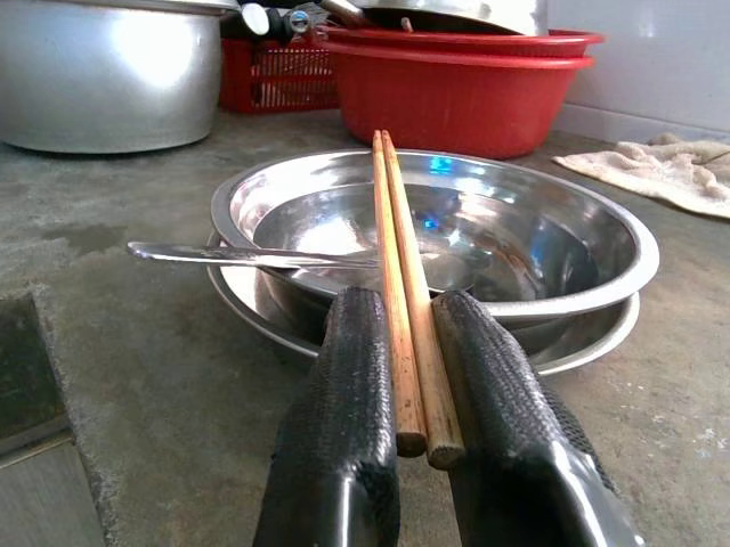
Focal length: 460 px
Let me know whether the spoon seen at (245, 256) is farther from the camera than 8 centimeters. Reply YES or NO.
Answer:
YES
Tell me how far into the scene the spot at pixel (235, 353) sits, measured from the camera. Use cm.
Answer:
It's about 17.3 centimeters away.
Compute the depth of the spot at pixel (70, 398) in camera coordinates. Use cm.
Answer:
The depth is 15.0 centimeters.
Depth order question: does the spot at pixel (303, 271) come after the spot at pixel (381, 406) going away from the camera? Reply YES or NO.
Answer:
YES
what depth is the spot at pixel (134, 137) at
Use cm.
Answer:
37.2 centimeters or so.
